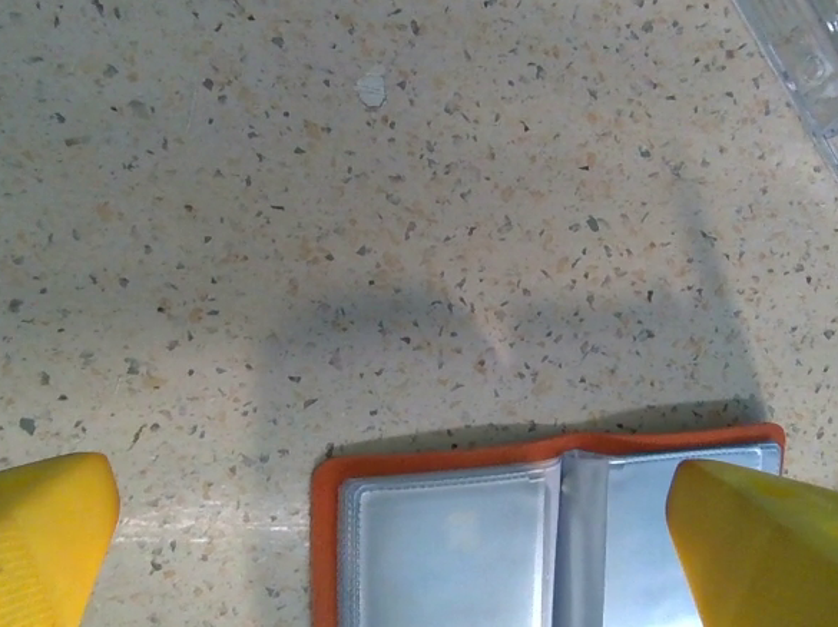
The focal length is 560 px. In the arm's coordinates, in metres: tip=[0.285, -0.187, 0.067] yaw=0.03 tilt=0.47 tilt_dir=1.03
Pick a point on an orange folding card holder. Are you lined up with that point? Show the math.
Orange folding card holder: pixel (335, 470)
Spot straight below the gripper: (334, 395)
Error right in the image ≈ -0.001 m
Error up in the image ≈ -0.020 m
Image right, in the arm's axes = (cos(yaw), sin(yaw)) = (cos(0.03), sin(0.03)) = (1.000, 0.030)
Image up, in the arm's axes = (-sin(yaw), cos(yaw)) = (-0.030, 1.000)
Move = error right × image right + error up × image up = -0.001 × (1.000, 0.030) + (-0.020) × (-0.030, 1.000) = (0.000, -0.020) m
Target = tip + move = (0.285, -0.187) + (0.000, -0.020) = (0.285, -0.207) m
Distance to move = √(0.000² + (-0.020)²) = 0.02000 m
Lined up (within 0.02 m)? 0.02000 ≥ 0.02, so no
